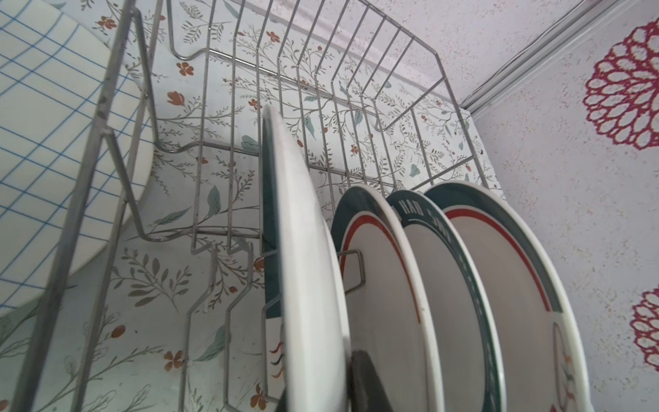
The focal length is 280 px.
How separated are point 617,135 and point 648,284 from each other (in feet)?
0.79

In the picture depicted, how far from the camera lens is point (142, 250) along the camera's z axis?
21.0 centimetres

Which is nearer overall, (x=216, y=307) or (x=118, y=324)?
(x=118, y=324)

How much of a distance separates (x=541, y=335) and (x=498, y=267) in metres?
0.04

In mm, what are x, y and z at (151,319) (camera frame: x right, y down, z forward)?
(-122, 73, 197)

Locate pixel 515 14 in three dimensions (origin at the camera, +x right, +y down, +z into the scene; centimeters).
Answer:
(35.3, -33.9, 52.5)

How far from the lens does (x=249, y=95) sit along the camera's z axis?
0.32 m

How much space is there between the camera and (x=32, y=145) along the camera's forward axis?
0.20 m

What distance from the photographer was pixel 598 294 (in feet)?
1.62

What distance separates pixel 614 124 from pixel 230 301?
68.1cm

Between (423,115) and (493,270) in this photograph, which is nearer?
(493,270)

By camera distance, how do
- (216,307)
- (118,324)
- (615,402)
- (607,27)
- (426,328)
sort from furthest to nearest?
(607,27) → (615,402) → (216,307) → (118,324) → (426,328)

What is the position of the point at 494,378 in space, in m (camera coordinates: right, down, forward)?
(0.071, 0.070, 0.120)

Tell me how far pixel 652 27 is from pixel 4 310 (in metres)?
0.85

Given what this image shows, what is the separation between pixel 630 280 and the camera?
1.519 feet

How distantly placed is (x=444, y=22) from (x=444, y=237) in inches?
20.03

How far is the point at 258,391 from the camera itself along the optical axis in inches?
8.36

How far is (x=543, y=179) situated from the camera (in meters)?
0.58

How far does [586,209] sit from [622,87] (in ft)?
0.69

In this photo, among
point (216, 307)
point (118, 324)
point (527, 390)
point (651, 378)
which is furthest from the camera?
point (651, 378)

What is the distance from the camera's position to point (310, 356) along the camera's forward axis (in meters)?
0.07

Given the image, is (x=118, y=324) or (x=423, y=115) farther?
(x=423, y=115)

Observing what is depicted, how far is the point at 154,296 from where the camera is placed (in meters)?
0.20
